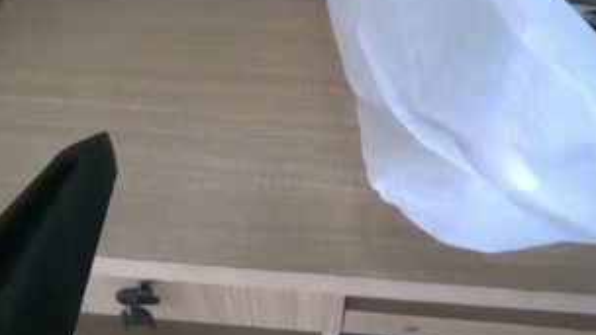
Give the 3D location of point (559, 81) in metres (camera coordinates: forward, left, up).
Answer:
(0.317, -0.128, 0.042)

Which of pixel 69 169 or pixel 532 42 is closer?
pixel 69 169

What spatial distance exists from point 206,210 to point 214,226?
13mm

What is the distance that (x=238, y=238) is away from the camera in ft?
1.33

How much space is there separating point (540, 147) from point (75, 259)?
0.27 m

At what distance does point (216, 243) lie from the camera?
40.2 cm

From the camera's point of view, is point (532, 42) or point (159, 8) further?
point (159, 8)

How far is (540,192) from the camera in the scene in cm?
33.9

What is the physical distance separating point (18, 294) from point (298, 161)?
1.166 feet

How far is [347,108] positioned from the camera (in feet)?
1.54

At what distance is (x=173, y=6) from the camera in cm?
53.1

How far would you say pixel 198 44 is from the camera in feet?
1.66

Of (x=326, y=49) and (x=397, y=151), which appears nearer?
(x=397, y=151)

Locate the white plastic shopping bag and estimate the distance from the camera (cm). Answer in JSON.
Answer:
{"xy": [455, 69], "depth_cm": 35.3}

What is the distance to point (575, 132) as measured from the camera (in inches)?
12.53

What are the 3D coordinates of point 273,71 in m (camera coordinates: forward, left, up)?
(0.490, 0.020, 0.073)

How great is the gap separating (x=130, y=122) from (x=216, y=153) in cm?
6.9

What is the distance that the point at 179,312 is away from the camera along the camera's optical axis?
48.8 centimetres
